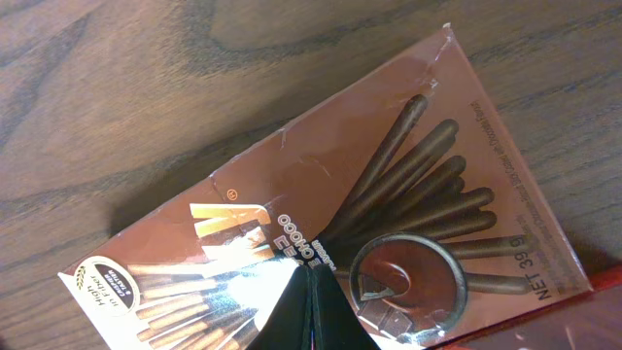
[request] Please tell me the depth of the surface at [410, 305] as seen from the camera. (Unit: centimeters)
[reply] 8.8 centimeters
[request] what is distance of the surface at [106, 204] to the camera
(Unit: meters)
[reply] 0.130 meters
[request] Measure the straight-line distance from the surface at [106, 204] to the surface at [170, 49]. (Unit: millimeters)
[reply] 69 millimeters
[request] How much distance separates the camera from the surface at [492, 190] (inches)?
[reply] 3.2 inches
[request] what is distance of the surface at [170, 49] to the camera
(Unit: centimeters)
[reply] 11.1 centimeters
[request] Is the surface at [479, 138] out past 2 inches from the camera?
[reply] Yep
